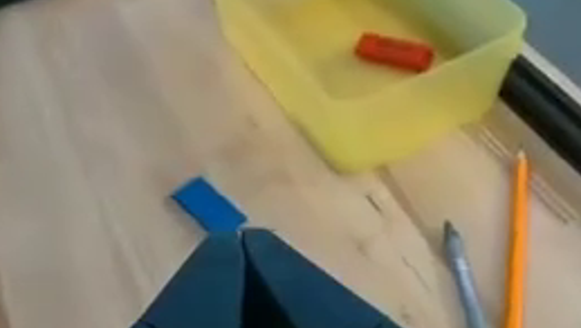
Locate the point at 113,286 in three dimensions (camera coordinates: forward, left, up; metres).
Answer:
(0.395, 0.099, -0.067)

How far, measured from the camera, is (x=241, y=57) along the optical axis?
51.1 centimetres

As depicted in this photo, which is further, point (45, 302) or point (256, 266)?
point (45, 302)

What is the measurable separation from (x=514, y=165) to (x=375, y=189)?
7.9cm

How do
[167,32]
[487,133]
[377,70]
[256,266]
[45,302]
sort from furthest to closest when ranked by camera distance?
[167,32] → [377,70] → [487,133] → [45,302] → [256,266]

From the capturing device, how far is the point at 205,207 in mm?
423

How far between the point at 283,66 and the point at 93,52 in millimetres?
176

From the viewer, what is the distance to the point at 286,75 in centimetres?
43.6

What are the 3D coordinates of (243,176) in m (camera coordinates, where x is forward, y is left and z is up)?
(0.444, 0.030, -0.007)

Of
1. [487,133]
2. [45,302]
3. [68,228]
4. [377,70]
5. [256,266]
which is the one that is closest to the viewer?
[256,266]

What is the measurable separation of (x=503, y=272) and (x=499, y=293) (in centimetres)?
1.3

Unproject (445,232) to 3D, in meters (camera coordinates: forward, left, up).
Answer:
(0.408, -0.080, -0.036)

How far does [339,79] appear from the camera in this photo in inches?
19.25

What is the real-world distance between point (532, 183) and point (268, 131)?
0.16 m

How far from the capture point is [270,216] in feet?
1.39

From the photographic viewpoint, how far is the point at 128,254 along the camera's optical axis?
0.41 meters

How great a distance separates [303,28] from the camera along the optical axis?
1.726 ft

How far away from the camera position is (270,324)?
84mm

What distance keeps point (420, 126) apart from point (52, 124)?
242 mm

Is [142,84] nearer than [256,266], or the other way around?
[256,266]

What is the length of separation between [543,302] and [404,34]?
0.21 meters

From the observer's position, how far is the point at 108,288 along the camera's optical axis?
1.296 feet
